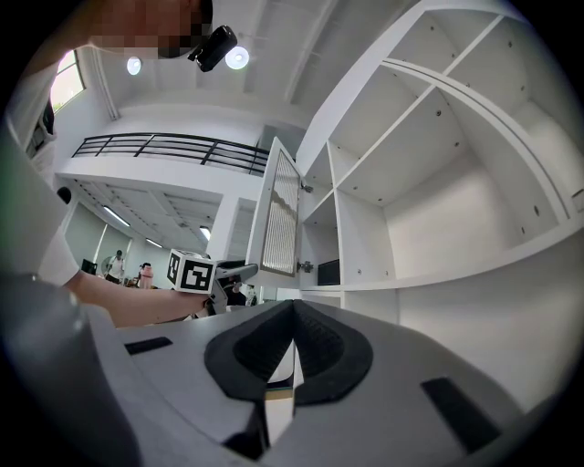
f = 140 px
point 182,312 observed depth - 7.9 in.
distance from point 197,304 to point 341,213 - 17.1 in.
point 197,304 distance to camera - 8.9 in.
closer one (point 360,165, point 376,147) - Point 376,147.
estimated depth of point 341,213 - 15.9 in.
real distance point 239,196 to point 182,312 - 68.6 in.
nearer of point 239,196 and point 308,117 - Point 239,196.
